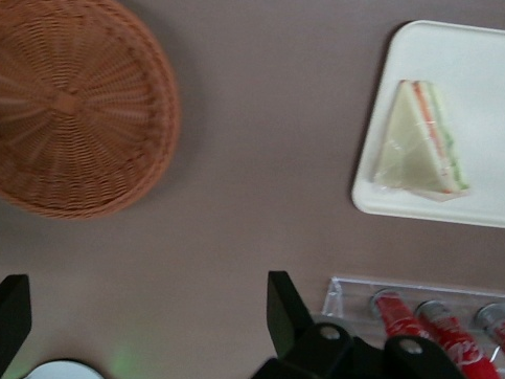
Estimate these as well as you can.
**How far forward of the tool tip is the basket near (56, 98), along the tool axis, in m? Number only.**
0.374

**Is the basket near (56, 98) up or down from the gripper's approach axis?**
up

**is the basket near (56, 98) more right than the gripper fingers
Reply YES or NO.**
NO

